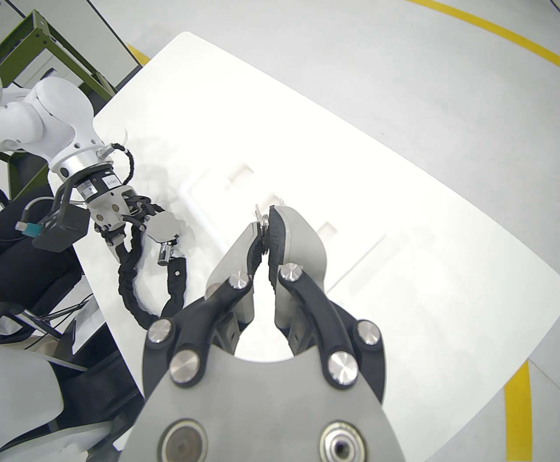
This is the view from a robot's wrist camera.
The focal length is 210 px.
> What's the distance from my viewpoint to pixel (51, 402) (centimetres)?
About 37.5 centimetres.
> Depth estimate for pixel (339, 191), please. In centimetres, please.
Approximately 34.5 centimetres.
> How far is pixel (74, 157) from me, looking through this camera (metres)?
I'd say 0.274 metres.
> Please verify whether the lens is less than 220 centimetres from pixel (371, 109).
yes
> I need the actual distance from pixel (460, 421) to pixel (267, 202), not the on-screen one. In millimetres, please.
They're about 397 millimetres apart.
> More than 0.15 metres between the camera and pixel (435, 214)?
yes
